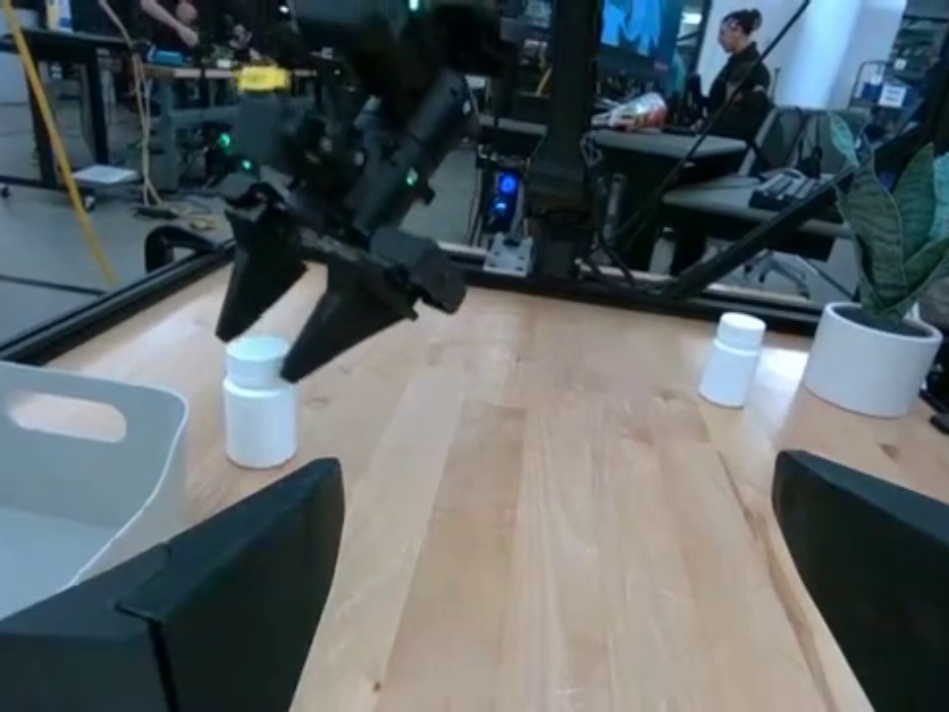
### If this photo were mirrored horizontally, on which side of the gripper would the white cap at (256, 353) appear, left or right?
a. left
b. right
b. right

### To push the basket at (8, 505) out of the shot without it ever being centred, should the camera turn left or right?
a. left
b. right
b. right

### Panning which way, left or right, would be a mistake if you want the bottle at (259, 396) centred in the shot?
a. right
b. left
a. right

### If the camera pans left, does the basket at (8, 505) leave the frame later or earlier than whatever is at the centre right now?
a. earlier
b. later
b. later

